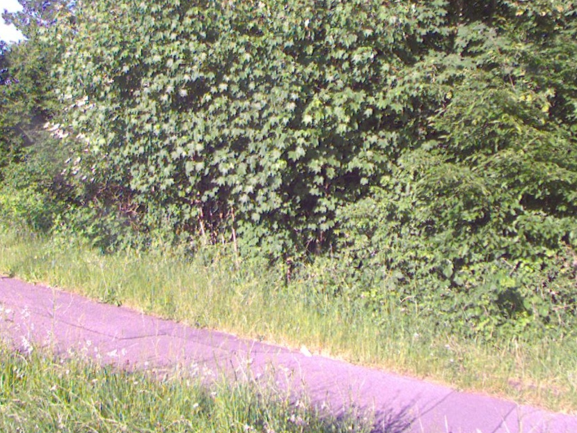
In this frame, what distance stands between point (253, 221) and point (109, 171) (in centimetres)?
437

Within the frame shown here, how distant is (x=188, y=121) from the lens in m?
10.2

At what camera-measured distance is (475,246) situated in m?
8.93

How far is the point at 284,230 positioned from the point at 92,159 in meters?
4.65

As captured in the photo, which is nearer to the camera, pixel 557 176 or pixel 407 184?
pixel 557 176

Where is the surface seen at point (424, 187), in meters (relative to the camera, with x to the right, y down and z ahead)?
(1.75, -0.36, 9.34)

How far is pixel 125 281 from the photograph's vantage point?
959 cm

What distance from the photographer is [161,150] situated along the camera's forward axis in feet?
36.6

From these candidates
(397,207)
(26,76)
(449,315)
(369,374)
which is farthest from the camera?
(26,76)

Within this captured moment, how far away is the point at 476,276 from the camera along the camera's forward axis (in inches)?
346

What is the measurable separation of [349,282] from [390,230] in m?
1.02

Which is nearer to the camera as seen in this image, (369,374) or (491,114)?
(369,374)

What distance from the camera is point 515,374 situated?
23.6ft

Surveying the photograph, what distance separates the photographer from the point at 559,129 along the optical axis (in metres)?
9.02

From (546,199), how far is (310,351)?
3.14 m

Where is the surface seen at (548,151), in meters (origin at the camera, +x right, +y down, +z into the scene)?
(2.98, -0.72, 8.50)

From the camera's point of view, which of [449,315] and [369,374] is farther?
[449,315]

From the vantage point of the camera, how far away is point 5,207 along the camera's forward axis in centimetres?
1641

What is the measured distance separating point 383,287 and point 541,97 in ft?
9.47

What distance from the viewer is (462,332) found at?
8.28m

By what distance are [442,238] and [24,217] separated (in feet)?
30.1

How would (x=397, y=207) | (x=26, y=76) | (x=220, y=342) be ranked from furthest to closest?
1. (x=26, y=76)
2. (x=397, y=207)
3. (x=220, y=342)

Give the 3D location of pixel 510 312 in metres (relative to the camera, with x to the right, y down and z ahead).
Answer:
(2.44, 1.04, 8.05)
